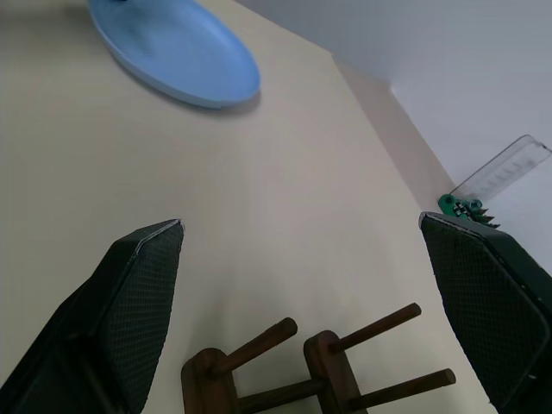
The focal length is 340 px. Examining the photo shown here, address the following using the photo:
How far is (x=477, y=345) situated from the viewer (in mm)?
75

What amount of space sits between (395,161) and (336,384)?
1.454 ft

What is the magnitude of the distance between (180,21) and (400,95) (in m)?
0.563

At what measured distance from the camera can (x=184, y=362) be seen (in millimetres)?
197

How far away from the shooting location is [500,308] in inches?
2.63

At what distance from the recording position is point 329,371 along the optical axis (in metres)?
0.225

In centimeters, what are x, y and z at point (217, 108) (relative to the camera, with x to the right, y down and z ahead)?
(-5.6, -10.3, 35.4)

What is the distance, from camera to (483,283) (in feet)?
0.235

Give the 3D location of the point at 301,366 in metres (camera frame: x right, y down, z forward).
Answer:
(0.021, 0.112, 0.238)

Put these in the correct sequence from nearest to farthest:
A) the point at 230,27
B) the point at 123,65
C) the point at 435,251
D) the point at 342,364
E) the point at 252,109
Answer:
the point at 435,251 → the point at 342,364 → the point at 123,65 → the point at 252,109 → the point at 230,27

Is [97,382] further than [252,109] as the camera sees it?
No

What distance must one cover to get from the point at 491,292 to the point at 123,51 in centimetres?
34.0

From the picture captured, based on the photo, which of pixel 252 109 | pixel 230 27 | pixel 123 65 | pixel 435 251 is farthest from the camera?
pixel 230 27

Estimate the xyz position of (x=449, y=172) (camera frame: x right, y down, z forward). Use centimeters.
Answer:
(37.1, -7.2, 70.5)

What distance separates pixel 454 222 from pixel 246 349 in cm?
11.9

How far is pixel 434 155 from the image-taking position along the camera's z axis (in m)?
0.721

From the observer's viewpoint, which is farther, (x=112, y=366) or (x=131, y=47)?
(x=131, y=47)

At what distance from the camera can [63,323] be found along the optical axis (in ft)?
0.189

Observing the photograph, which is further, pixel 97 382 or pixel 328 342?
pixel 328 342

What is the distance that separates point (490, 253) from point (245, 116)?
34.5 centimetres

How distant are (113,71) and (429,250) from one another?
30.4cm

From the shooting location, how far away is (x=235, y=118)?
0.373 meters

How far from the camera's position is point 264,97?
443 millimetres
